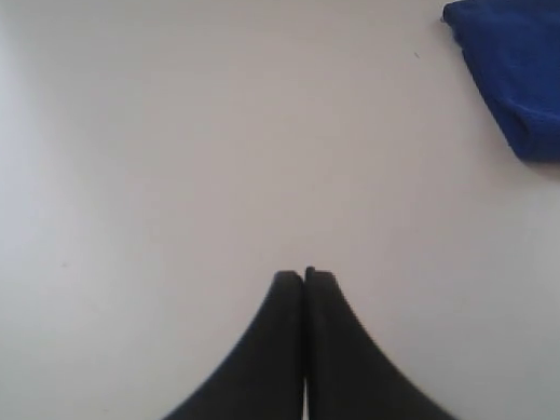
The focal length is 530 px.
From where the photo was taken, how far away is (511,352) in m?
0.235

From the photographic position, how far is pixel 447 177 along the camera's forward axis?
0.306 meters

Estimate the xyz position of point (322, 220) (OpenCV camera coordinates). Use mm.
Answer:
(23, 6, 289)

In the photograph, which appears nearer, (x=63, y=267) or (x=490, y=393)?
(x=490, y=393)

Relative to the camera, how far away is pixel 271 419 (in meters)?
0.067

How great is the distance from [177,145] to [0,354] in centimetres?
14.8

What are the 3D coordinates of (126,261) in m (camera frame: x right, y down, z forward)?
(-0.079, 0.026, 0.279)

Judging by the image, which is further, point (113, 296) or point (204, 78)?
point (204, 78)

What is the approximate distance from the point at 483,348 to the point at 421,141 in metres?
0.137

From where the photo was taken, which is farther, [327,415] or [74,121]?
[74,121]

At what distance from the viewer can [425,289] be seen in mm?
258

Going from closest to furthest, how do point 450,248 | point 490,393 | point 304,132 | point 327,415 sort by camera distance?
point 327,415, point 490,393, point 450,248, point 304,132

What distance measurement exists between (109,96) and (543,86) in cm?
29.4

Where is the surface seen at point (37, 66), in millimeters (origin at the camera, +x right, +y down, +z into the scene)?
(-184, -109, 404)

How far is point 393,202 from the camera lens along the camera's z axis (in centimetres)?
29.5

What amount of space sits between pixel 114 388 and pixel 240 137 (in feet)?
0.539

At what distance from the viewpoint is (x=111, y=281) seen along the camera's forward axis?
27.2cm

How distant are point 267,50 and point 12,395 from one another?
283mm

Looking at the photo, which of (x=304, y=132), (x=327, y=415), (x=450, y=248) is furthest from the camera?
(x=304, y=132)

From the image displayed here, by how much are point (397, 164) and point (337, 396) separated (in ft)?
0.838

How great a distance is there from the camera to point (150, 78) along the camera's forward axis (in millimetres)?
387

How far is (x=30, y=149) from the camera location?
13.42 inches

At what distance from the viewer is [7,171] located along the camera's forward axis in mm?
329
